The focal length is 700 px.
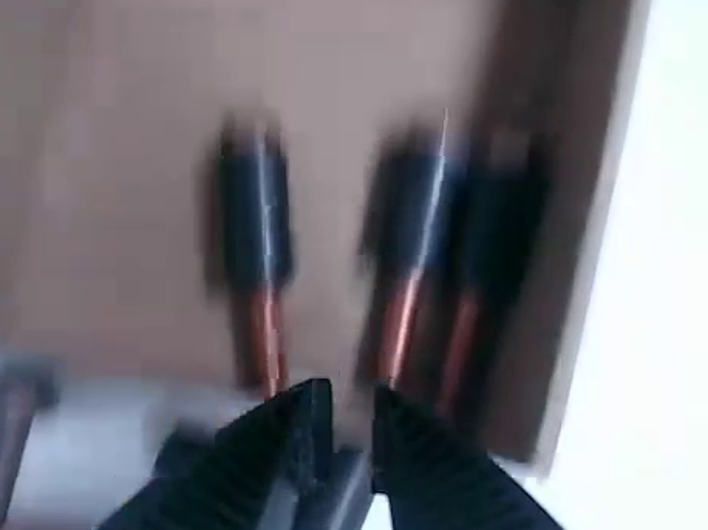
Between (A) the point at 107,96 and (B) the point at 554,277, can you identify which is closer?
(B) the point at 554,277

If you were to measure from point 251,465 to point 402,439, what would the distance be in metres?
0.03

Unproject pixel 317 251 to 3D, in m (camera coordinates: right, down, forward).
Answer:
(-0.010, -0.004, 0.191)

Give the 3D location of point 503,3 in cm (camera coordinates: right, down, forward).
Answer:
(4.2, -7.4, 20.1)

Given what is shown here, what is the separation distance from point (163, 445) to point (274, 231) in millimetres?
60

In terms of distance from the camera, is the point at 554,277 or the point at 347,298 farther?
the point at 347,298

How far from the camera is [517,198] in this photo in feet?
0.57

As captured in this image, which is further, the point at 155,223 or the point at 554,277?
the point at 155,223

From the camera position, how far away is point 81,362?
19.2 centimetres

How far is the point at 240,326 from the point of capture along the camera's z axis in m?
0.19

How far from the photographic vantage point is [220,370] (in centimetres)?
18.9

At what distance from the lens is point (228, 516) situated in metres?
0.09

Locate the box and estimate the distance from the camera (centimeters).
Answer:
(595, 166), 14.2 centimeters

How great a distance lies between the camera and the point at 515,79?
196 mm

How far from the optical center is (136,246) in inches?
7.68

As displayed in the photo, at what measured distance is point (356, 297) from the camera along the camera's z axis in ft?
0.62

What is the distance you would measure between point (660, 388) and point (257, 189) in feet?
0.39

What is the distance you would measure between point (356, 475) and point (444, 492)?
0.07 metres
